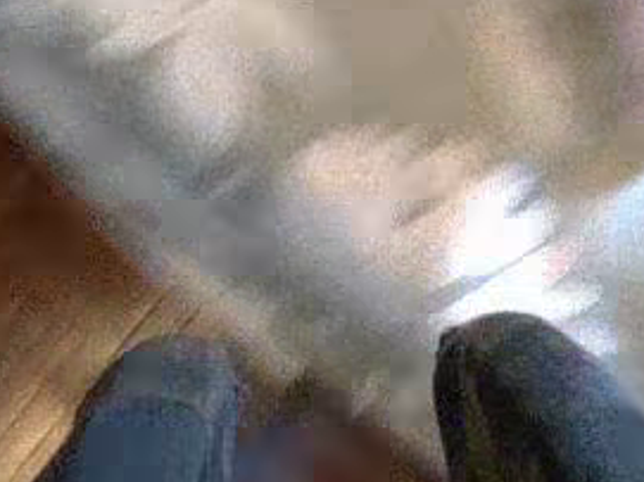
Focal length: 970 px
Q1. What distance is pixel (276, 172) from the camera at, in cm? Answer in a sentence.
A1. Pixel (276, 172) appears at a camera distance of 28.6 centimetres.

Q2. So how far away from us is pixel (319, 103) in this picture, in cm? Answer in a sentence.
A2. Measured from the camera, pixel (319, 103) is 27.5 centimetres away.

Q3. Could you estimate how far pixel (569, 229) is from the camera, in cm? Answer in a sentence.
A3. The distance between the lens and pixel (569, 229) is 25.5 centimetres.

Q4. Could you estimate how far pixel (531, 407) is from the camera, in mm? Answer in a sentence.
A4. Pixel (531, 407) is at a depth of 77 millimetres.

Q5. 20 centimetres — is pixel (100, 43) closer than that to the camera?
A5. No

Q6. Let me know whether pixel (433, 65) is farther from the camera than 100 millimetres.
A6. Yes

